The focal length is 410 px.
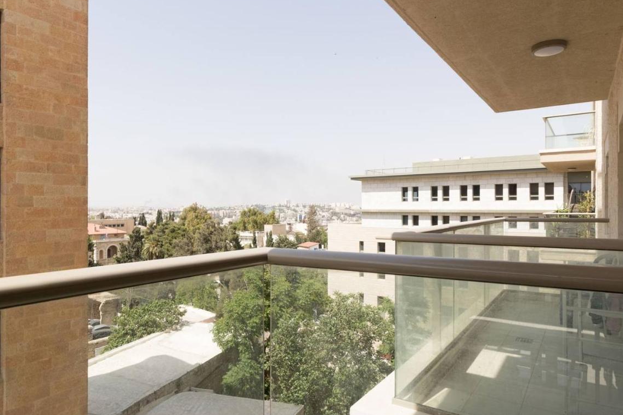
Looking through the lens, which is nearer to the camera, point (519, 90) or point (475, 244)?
point (475, 244)

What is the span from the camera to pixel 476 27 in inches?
134

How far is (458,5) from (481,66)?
1.47 metres

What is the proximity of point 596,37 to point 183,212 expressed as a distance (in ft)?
164

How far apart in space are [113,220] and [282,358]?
2368 inches

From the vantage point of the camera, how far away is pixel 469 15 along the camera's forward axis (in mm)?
3193

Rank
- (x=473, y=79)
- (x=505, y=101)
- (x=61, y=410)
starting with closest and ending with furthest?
(x=61, y=410) < (x=473, y=79) < (x=505, y=101)

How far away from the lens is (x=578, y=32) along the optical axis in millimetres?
3489

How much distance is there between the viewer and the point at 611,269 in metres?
0.96

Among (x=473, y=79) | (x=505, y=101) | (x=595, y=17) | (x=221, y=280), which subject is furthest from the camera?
(x=505, y=101)

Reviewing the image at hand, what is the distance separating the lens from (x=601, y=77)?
476 cm

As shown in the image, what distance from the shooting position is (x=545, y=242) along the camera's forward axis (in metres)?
2.33

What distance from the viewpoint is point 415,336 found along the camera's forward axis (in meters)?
2.03

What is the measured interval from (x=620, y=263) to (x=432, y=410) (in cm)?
150

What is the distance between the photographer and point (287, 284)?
5.17 ft

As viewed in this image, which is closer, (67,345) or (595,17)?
(67,345)

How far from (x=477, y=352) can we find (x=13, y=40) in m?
9.29

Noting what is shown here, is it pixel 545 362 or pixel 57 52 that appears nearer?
pixel 545 362

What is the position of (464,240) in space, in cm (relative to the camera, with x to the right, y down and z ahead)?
(95, 21, 251)

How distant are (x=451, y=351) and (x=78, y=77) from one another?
9.39 m

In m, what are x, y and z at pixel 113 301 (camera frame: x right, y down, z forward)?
(-0.53, 0.26, 1.12)

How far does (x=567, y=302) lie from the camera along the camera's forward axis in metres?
1.48

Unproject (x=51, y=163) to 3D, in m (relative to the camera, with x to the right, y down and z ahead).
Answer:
(-5.03, -0.86, 8.06)
